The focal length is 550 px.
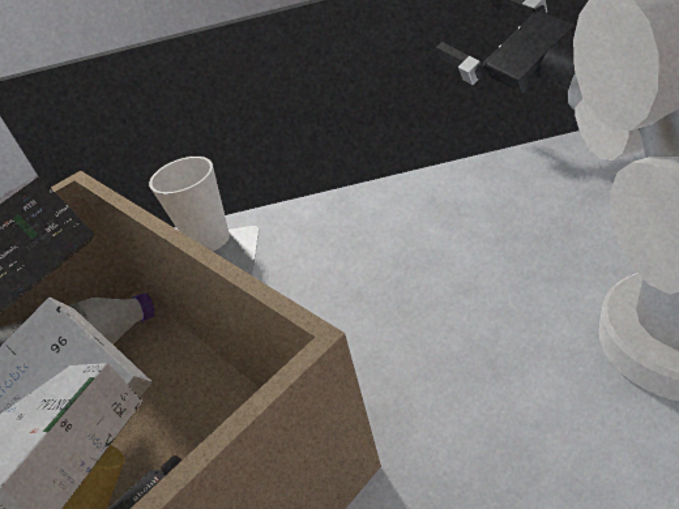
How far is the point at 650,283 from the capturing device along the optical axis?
0.418 metres

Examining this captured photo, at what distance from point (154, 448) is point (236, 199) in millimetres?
638

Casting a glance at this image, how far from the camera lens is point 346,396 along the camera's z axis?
15.03 inches

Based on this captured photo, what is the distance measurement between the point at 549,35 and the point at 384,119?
15.34 inches

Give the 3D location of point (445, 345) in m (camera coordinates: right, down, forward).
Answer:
(0.104, 0.088, 0.544)

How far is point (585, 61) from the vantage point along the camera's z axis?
16.30 inches

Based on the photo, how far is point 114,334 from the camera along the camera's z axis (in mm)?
574

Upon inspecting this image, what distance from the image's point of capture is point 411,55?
3.100 ft

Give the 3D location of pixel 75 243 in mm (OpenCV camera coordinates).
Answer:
(-235, -10, 485)

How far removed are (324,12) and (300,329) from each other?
0.676 m

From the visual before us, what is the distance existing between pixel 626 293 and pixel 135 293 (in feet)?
1.785

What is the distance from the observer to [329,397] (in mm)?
367

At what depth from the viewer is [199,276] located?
1.507 ft

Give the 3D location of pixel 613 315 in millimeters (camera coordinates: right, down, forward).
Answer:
(240, 53, 492)

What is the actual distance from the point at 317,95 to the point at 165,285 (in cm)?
52.7

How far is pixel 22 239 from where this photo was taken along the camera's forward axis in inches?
18.39

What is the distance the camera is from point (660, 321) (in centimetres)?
45.2
